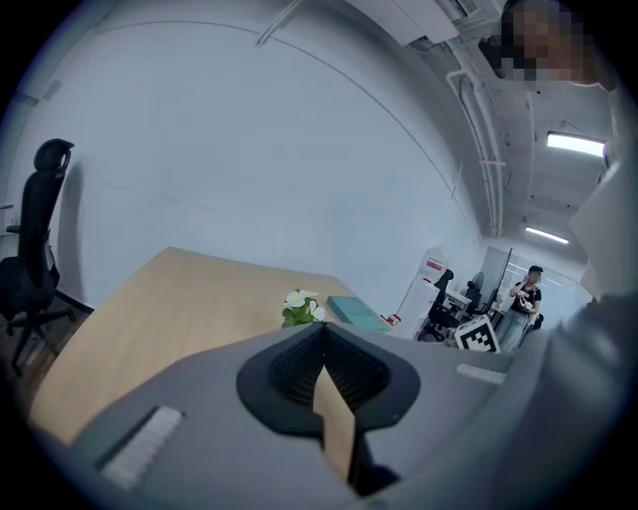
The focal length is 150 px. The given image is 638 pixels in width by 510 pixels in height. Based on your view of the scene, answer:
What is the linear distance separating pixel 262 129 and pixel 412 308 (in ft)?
6.98

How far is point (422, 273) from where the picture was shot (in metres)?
1.59

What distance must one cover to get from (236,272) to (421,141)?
1.78m

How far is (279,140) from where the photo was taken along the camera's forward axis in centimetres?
65.6

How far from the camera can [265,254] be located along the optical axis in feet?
2.66

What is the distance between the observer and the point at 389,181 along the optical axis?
3.385 ft

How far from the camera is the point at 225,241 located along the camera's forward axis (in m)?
0.70

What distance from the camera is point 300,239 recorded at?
0.87 metres

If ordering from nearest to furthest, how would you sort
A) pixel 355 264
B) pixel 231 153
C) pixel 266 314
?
pixel 266 314 < pixel 231 153 < pixel 355 264

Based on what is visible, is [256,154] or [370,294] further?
[370,294]

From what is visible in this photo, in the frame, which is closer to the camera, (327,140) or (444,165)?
(327,140)

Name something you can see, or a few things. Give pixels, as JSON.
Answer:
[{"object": "person", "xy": [522, 299]}, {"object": "plant", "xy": [302, 307]}]

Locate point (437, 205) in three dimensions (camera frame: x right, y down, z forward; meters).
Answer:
(1.324, -0.543, 1.434)

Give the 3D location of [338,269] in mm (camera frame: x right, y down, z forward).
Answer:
(124, 116, 1064)

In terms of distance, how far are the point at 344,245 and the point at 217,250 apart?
767mm

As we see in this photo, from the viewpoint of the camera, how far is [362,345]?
67 millimetres

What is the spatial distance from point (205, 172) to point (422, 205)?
1.72 meters

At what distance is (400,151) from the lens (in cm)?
99.3
